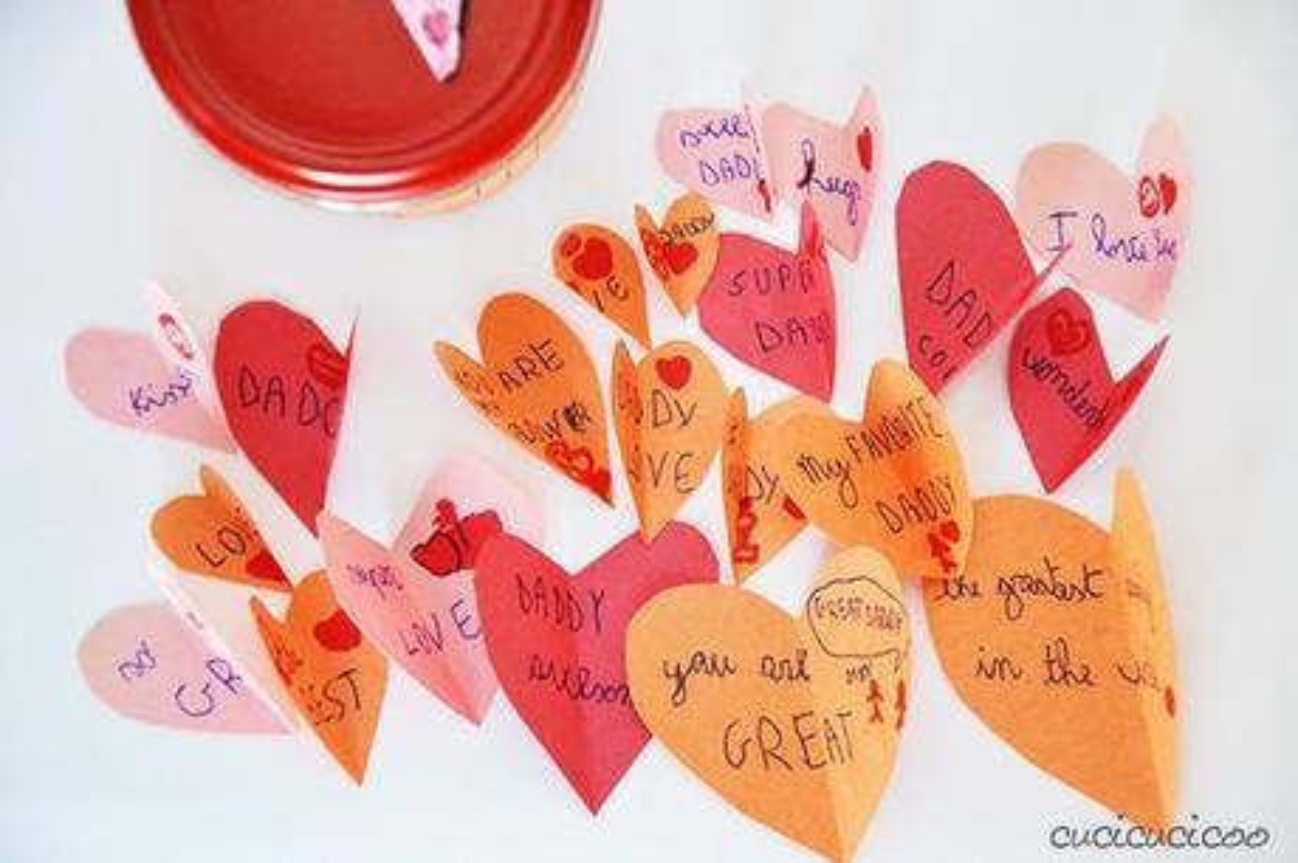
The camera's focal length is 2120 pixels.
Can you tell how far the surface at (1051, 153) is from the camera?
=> about 503 millimeters
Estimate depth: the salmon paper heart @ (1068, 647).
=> about 458 millimeters
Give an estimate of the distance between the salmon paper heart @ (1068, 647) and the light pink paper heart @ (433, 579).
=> about 139 millimeters
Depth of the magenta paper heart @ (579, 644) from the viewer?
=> about 461 millimeters
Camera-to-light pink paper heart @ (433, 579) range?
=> about 468 millimeters
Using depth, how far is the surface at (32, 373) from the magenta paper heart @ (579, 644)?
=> about 141 millimeters
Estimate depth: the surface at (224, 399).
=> about 481 millimeters
